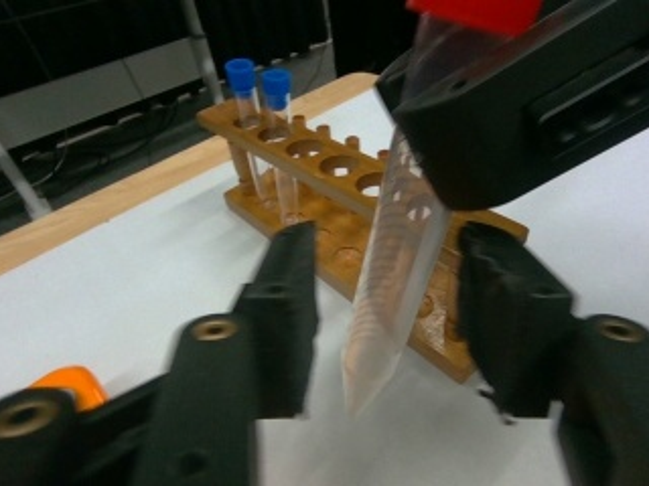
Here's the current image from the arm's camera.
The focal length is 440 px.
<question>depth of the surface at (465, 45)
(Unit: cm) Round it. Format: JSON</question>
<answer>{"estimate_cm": 7}</answer>
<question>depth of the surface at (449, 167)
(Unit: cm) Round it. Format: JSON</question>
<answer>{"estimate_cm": 7}</answer>
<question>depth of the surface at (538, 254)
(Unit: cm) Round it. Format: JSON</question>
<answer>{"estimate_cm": 29}</answer>
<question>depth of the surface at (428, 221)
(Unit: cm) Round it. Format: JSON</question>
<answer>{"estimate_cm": 9}</answer>
